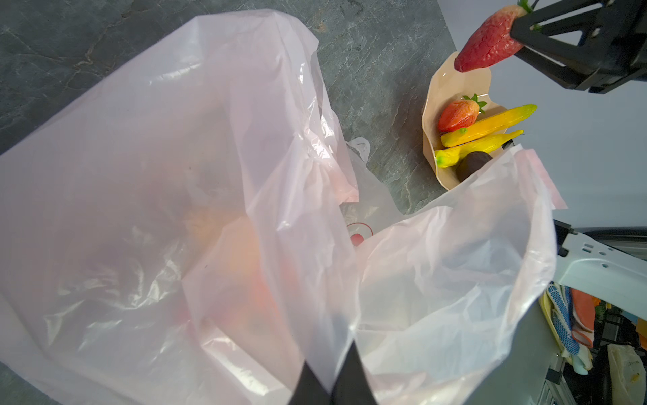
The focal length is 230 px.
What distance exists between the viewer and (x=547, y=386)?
583 mm

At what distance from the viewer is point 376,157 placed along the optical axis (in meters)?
0.37

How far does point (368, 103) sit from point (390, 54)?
0.11m

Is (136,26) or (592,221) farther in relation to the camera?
(592,221)

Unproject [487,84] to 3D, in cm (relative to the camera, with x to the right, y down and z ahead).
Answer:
(30.2, -20.2, 43.0)

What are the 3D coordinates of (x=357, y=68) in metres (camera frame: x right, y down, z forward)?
(0.047, -0.193, 0.363)

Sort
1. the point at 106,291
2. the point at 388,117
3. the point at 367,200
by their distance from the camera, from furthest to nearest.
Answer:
the point at 388,117 → the point at 367,200 → the point at 106,291

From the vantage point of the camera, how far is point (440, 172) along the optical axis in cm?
39.9

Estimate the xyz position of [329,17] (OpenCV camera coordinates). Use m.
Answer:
(0.002, -0.256, 0.344)

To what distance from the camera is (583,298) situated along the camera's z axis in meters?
0.60

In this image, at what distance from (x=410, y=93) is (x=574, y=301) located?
2.227 ft

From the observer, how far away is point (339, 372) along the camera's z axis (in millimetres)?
64

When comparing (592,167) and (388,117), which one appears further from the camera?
(592,167)

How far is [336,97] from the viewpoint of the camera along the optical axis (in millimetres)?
341

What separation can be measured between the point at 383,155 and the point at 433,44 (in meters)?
0.27

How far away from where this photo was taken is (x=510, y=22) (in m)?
0.22

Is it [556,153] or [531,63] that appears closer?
[531,63]

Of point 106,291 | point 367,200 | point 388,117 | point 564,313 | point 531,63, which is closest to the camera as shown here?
point 106,291

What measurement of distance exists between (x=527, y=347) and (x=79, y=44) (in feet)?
3.03

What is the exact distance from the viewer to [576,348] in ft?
1.92

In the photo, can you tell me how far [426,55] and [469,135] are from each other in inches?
6.65

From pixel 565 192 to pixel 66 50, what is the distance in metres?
0.93

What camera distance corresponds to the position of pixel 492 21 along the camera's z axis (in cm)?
23.3
